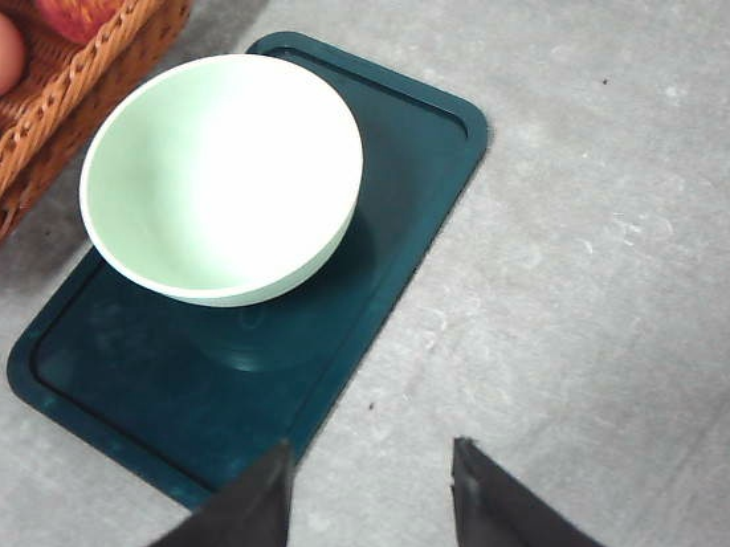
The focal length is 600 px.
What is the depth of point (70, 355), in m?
0.318
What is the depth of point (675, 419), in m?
0.289
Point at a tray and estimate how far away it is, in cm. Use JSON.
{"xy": [180, 390], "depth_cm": 30.7}
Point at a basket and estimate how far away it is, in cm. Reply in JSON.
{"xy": [72, 86], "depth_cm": 31.1}
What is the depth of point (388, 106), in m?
0.362
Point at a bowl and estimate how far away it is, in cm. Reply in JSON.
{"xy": [221, 172], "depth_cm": 33.7}
